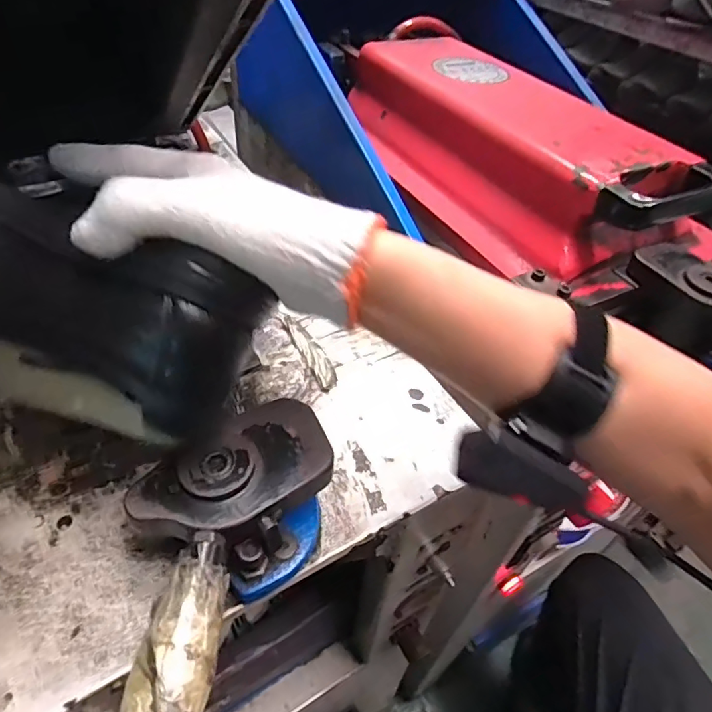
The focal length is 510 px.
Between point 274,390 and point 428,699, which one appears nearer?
point 274,390

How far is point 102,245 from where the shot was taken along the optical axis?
0.753ft

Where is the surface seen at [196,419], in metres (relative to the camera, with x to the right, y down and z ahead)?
(-0.084, 0.033, 0.275)

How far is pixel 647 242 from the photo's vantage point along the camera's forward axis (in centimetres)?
51.4

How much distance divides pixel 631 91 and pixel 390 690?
4.001 feet

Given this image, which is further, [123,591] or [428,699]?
[428,699]

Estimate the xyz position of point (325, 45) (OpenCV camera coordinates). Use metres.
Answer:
(-0.044, -0.454, 0.729)

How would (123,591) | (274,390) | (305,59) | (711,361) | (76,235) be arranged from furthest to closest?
(305,59), (711,361), (274,390), (123,591), (76,235)

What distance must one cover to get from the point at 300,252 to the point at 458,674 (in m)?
1.069

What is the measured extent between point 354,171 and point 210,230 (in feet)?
1.247

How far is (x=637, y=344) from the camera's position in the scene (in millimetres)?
258

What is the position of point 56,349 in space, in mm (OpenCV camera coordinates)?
(-146, -4, 256)

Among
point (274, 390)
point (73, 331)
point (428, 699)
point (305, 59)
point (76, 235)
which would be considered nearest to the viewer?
point (76, 235)

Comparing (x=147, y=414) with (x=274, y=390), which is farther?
(x=274, y=390)

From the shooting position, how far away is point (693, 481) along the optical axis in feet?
0.856

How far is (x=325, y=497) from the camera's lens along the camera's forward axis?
1.190 feet

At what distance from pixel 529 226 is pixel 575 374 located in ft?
0.948

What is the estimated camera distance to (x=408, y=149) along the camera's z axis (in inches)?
24.47

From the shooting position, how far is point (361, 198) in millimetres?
572

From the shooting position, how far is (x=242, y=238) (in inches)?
8.98

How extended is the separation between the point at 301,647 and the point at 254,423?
405 mm

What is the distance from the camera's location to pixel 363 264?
0.792 feet

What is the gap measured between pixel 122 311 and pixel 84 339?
26 millimetres
